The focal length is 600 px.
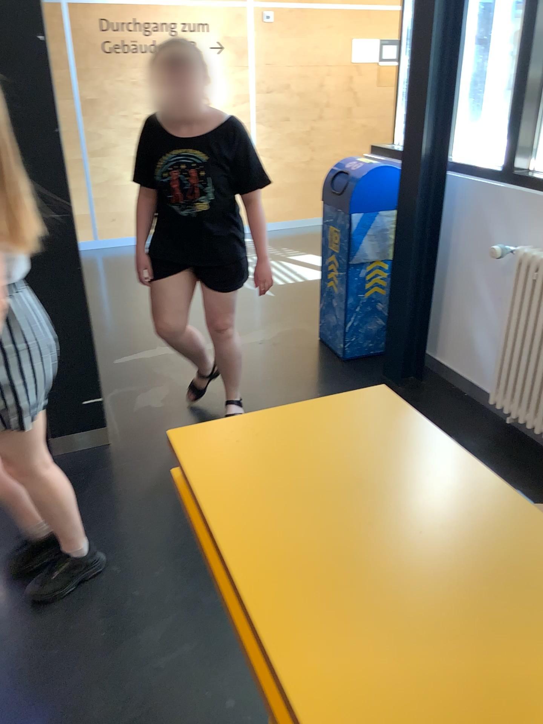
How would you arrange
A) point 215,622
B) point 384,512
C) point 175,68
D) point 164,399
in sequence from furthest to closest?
point 164,399 → point 175,68 → point 215,622 → point 384,512

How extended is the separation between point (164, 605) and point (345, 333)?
1979 mm

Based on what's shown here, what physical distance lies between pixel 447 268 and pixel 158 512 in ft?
6.26

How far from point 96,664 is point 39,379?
0.84 m

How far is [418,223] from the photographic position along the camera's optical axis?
2887 mm

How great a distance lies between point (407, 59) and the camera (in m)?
2.62

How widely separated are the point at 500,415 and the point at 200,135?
6.02 ft

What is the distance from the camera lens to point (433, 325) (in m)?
3.34

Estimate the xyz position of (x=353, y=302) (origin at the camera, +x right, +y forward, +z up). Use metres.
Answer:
(0.47, 3.39, 0.29)

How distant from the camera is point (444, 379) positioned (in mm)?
3287

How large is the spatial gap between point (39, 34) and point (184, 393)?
1717 mm

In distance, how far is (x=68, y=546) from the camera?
2002 millimetres

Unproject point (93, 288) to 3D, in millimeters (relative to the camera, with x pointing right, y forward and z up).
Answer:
(-1262, 4297, 468)

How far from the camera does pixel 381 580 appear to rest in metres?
0.83

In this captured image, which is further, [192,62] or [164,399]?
[164,399]

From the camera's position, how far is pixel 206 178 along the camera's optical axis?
2373 millimetres

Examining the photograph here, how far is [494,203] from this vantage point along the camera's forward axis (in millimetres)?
2705

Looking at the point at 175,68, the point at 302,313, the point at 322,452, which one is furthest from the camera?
the point at 302,313

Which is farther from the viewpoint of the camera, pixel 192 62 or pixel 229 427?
pixel 192 62

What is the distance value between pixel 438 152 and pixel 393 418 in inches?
76.8

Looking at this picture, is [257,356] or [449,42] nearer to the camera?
[449,42]

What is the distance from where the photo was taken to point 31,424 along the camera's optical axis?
1639 mm

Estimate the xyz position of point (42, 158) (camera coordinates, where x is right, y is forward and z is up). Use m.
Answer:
(-0.76, 2.01, 0.65)
